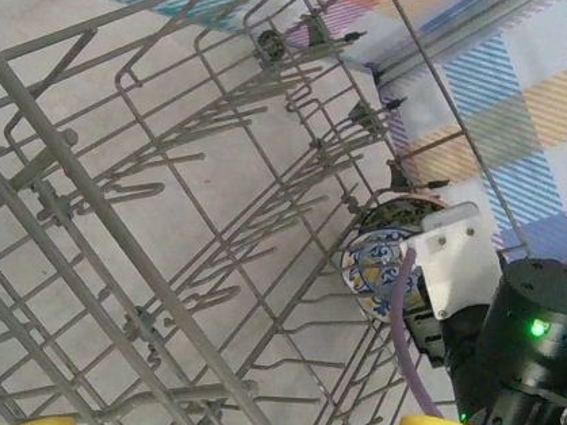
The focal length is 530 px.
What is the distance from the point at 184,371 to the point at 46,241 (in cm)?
27.6

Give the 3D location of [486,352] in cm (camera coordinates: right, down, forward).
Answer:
(12.1, 8.4, 32.6)

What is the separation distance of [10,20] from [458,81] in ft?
2.07

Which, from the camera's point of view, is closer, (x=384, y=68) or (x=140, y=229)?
(x=140, y=229)

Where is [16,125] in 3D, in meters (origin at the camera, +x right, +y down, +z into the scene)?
(-0.197, -0.065, 0.380)

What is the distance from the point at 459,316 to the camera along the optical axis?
0.40 metres

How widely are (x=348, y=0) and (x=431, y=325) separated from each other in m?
0.42

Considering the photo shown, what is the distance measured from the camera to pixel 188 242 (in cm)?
46.7

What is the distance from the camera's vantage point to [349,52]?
79.9 cm

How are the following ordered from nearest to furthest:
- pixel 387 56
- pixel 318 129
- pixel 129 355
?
pixel 129 355, pixel 318 129, pixel 387 56

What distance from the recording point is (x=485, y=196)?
804mm

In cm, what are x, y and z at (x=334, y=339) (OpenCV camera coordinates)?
(5.4, 13.4, 56.4)

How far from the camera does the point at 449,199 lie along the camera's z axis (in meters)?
0.84

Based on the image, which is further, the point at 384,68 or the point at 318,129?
the point at 384,68

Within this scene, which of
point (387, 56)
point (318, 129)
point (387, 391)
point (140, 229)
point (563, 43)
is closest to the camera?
point (140, 229)

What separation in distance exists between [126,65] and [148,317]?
20.8 cm

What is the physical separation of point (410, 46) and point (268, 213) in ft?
1.40

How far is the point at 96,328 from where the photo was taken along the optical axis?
1.226 ft

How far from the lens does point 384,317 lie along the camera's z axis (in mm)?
574

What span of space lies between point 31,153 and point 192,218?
15.1 cm

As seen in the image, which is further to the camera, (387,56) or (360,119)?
(387,56)

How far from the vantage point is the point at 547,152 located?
75.0cm

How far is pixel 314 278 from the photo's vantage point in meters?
0.55
